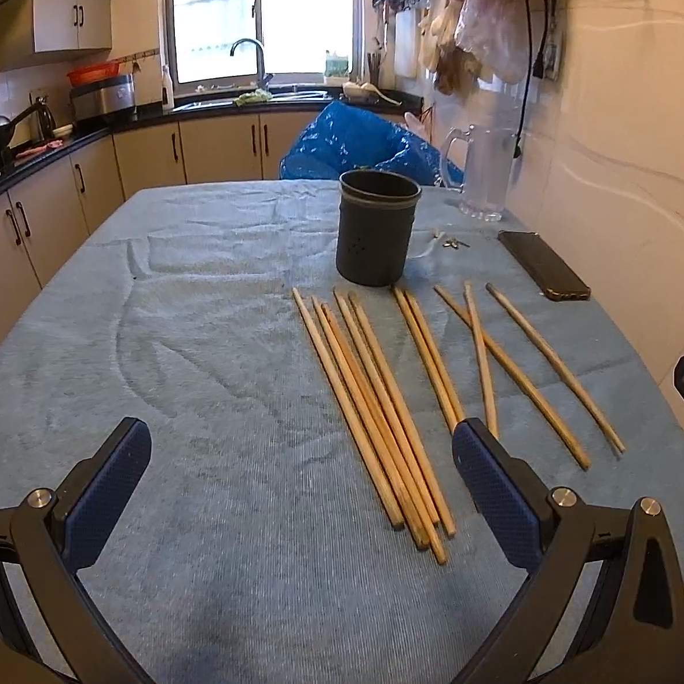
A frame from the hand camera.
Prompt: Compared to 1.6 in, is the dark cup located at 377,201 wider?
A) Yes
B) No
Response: A

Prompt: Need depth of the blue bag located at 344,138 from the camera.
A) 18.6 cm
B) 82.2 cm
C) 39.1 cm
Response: B

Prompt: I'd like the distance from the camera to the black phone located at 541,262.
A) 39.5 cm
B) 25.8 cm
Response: A

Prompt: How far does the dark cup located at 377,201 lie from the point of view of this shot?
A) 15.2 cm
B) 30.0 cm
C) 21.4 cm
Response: B

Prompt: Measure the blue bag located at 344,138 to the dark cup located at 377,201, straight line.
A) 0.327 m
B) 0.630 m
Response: B

